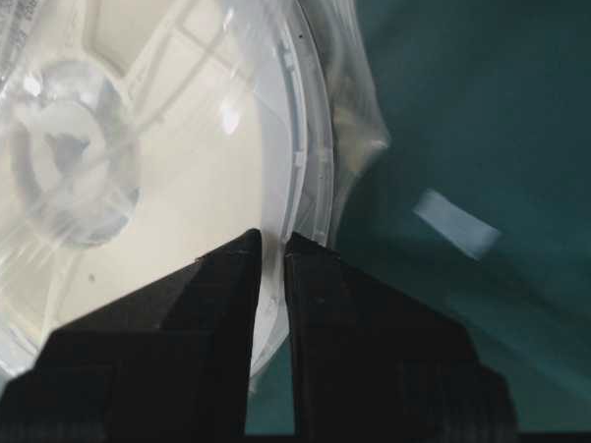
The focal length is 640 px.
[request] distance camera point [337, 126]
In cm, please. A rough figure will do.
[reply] 16
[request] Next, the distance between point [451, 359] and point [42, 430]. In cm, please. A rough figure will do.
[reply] 5
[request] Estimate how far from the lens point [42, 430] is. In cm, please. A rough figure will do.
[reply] 8
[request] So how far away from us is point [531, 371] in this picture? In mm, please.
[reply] 141
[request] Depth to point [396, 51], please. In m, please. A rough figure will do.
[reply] 0.14
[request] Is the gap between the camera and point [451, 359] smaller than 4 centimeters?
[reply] no
